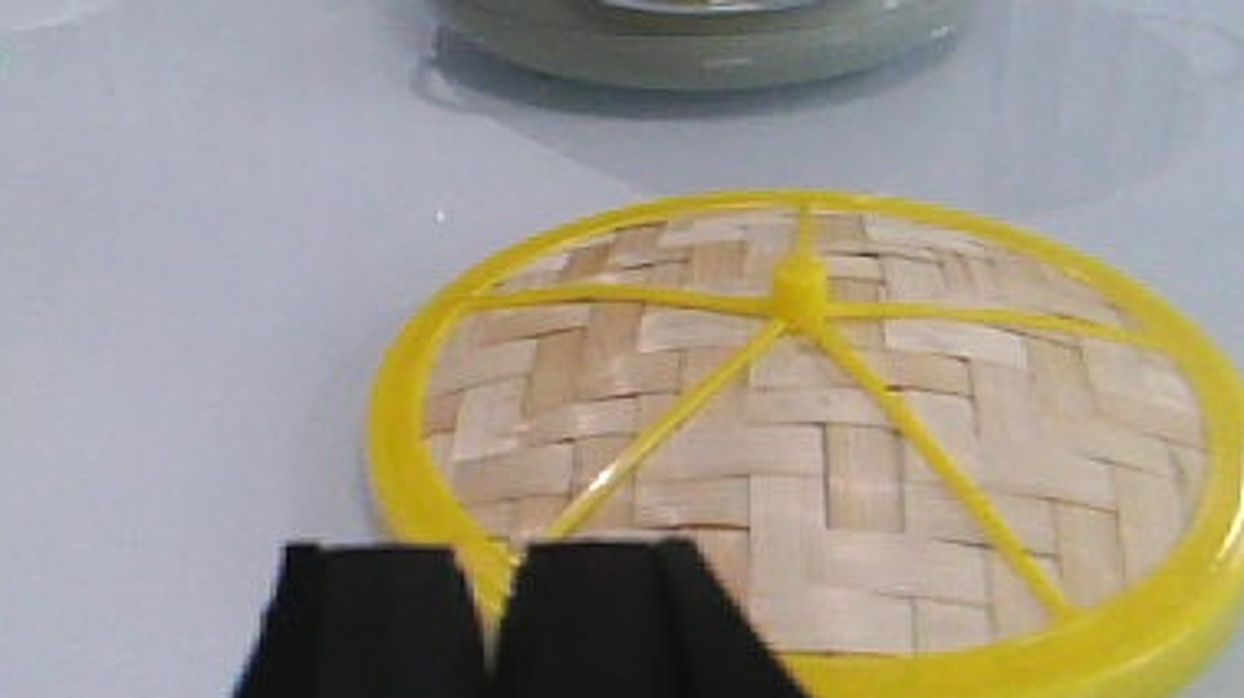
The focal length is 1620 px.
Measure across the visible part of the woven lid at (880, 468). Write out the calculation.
Actual span: about 21.4 cm
Endpoints: (441, 294), (1237, 610)
Span in the image = sqrt((1237 - 441)^2 + (610 - 294)^2) = 856 px
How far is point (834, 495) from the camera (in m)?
0.354
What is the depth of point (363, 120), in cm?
62.1
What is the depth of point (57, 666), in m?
0.365
